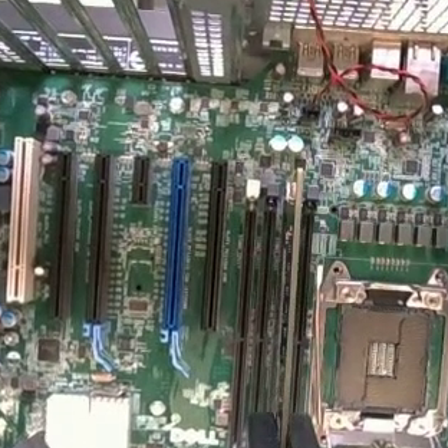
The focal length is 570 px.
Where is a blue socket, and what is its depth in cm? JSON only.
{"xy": [177, 249], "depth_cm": 29.8}
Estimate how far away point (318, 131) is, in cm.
30.2
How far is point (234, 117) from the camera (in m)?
0.301
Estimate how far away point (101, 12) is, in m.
0.224
